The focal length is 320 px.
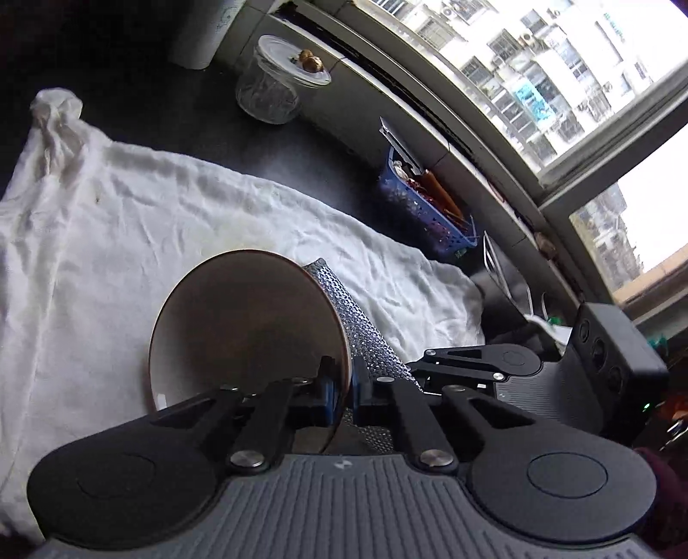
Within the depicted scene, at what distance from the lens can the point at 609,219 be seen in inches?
19.30

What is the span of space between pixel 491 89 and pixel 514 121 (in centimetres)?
7.3

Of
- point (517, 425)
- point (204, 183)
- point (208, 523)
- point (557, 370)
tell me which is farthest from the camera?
point (204, 183)

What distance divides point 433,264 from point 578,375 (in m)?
0.261

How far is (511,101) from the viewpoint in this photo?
1.426ft

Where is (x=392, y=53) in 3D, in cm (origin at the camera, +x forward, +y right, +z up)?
(40.8, 8.0, 36.8)

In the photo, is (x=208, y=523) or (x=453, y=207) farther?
(x=453, y=207)

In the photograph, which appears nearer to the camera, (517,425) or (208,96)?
(517,425)

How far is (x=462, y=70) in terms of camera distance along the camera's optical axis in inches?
16.55

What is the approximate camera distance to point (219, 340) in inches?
5.93

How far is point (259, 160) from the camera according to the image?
31.5 cm

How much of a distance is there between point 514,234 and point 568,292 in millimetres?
203

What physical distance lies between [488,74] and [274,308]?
1.746 ft

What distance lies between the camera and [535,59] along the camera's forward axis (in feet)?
1.203

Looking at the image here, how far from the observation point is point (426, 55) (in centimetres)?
40.9

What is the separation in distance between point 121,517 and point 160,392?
0.124 meters

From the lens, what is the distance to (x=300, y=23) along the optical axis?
353mm

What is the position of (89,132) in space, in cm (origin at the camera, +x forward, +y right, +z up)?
(17.6, -20.3, 12.4)

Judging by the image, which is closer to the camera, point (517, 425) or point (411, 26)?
point (517, 425)

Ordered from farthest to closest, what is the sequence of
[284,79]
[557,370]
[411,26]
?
[411,26]
[284,79]
[557,370]

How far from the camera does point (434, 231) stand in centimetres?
40.8

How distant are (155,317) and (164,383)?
0.053m

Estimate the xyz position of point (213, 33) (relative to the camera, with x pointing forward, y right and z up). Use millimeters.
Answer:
(292, -164, 324)
